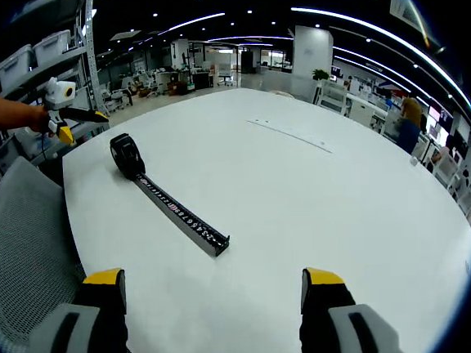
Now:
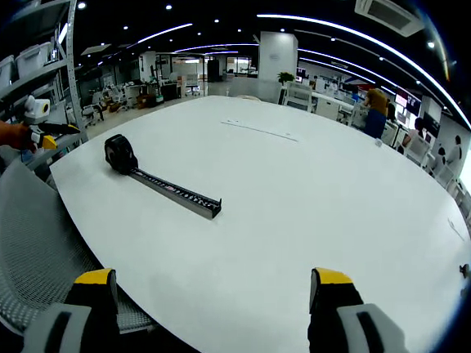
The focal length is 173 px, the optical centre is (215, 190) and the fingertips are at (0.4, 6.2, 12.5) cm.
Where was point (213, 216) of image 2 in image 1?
[216, 254]
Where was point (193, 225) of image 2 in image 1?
[192, 262]
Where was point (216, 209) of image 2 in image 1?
[221, 248]
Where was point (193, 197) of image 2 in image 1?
[197, 225]
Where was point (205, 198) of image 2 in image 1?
[211, 230]
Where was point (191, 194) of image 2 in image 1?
[196, 220]
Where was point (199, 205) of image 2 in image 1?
[202, 237]
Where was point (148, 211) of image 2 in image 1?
[147, 230]
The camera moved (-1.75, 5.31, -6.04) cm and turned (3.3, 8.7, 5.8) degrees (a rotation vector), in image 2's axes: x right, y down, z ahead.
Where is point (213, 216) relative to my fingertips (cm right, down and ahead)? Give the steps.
In image 1: (216, 254)
Lens distortion: small
With the camera's turn undone = (216, 254) rotated by (-3.3, -8.7, -5.8) degrees = (197, 267)
Disparity in y = 267 - 216 = 51 px
Pixels from centre = 267 - 190 = 77 px
Depth = (focal length * move down - pixels from centre * move ahead) / disparity = (173 * 5.31 - 77 * (-6.04)) / 51 = (918.63 - (-465.08)) / 51 = 1383.71 / 51 = 27.1 cm
Right of the camera = (x - centre x) * depth / focal length = (213 - 215) * 27.1 / 173 = -0.3 cm
Down from the camera = (y - centre y) * depth / focal length = (216 - 190) * 27.1 / 173 = 4.1 cm
Offset = (right, down, depth) - fingertips = (-0.3, 4.1, 27.1) - (0.4, 6.2, 12.5) = (-0.7, -2.1, 14.6) cm
Is that point where the fingertips would close? no
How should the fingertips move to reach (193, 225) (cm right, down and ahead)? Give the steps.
In image 1: (192, 262)
Lens distortion: small
With the camera's turn undone = (192, 262) rotated by (-3.3, -8.7, -5.8) degrees = (172, 280)
Disparity in y = 280 - 225 = 55 px
Pixels from centre = 280 - 190 = 90 px
Depth = (focal length * move down - pixels from centre * move ahead) / disparity = (173 * 5.31 - 90 * (-6.04)) / 55 = (918.63 - (-543.6)) / 55 = 1462.23 / 55 = 26.6 cm
Right of the camera = (x - centre x) * depth / focal length = (193 - 215) * 26.6 / 173 = -3.4 cm
Down from the camera = (y - centre y) * depth / focal length = (225 - 190) * 26.6 / 173 = 5.4 cm
Offset = (right, down, depth) - fingertips = (-3.4, 5.4, 26.6) - (0.4, 6.2, 12.5) = (-3.8, -0.8, 14.1) cm
Is that point where the fingertips would close? no
